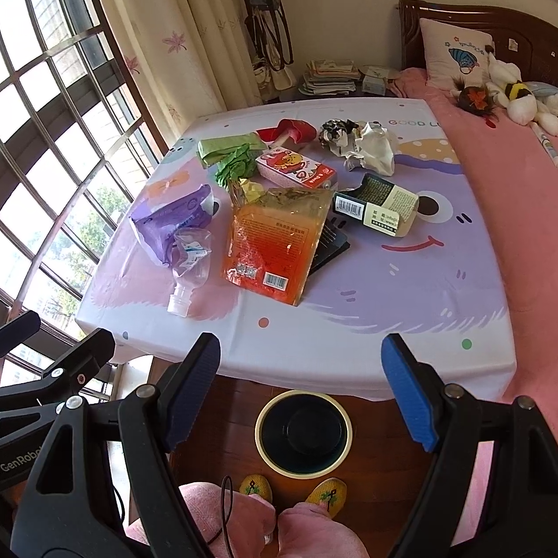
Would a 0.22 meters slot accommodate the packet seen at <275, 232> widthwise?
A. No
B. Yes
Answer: B
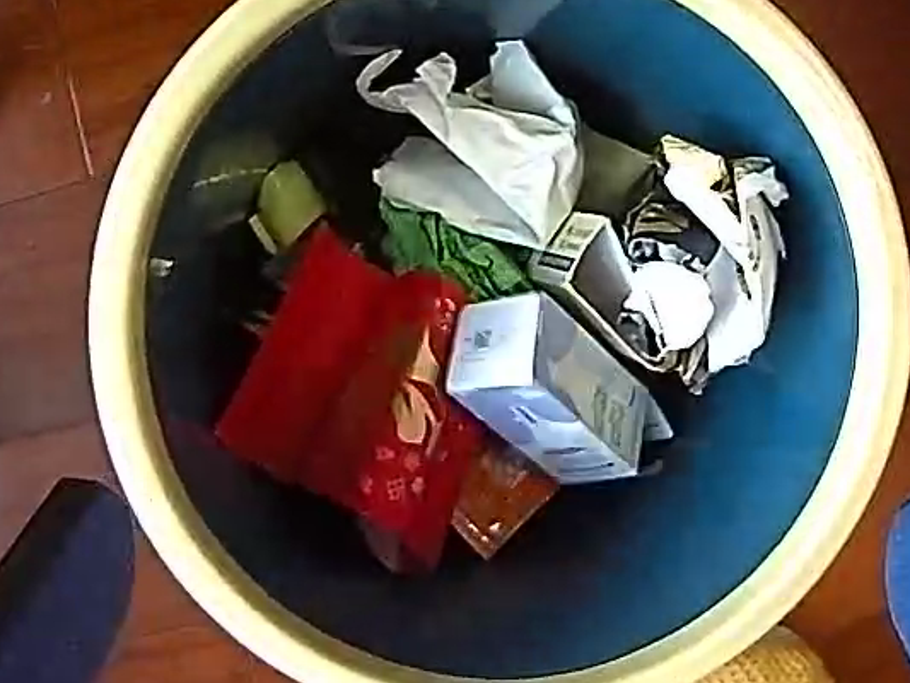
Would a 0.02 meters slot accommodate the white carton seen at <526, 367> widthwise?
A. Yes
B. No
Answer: B
